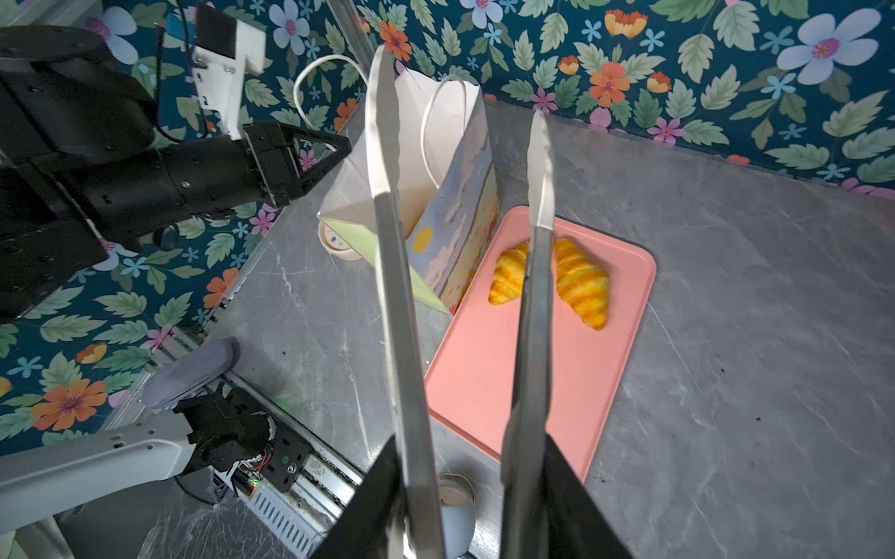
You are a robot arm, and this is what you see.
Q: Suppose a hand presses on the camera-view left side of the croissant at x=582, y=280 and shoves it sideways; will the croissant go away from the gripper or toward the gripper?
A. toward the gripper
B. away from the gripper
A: B
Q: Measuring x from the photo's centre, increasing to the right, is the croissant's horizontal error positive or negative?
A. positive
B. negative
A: A
